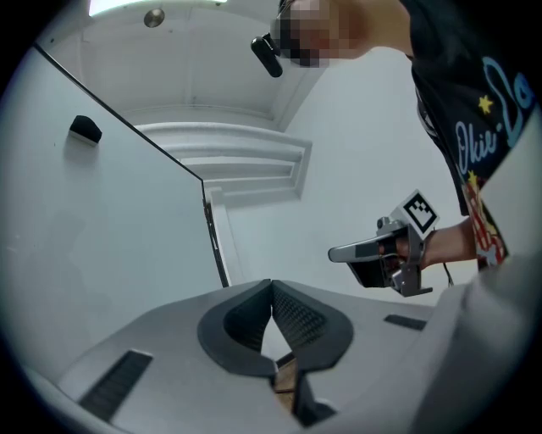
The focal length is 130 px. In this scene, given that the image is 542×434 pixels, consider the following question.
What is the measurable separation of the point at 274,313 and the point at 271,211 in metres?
1.293

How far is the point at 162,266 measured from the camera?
34.3 centimetres

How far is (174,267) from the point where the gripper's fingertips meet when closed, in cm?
48.1

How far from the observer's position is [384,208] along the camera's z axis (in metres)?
0.728

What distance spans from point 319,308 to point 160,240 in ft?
1.744

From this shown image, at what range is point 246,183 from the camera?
1.379m

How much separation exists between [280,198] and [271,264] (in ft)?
2.463

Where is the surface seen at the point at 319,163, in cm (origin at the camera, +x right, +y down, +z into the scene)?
(50.9, -55.5, 120.7)

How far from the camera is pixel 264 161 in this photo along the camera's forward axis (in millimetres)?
1414

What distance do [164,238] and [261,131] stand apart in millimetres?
1028

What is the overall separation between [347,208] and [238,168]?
1.160 metres

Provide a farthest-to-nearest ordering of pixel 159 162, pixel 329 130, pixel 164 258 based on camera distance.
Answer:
1. pixel 329 130
2. pixel 159 162
3. pixel 164 258

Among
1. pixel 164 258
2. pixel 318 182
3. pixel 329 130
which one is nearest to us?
pixel 164 258

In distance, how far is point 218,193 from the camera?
1.165 m

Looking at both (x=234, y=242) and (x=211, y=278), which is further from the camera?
(x=234, y=242)

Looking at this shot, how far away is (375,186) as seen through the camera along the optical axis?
760 millimetres

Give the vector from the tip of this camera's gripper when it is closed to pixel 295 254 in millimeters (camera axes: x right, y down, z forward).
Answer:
(264, 347, 1191)

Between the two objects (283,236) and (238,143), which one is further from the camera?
(283,236)

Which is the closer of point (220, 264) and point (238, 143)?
point (220, 264)

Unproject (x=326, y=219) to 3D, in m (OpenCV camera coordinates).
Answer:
(0.578, 0.031, 1.246)

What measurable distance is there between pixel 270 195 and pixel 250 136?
2.217ft

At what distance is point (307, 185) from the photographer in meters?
1.418

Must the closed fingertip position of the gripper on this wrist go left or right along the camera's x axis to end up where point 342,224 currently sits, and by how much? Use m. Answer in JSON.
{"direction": "right", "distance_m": 0.655}

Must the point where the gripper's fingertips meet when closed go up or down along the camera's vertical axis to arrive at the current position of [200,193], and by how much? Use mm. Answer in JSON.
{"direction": "up", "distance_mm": 205}

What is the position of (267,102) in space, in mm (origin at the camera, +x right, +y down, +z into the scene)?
(-51, -1916, 1718)

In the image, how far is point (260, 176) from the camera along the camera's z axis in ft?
4.915

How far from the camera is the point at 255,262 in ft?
3.627
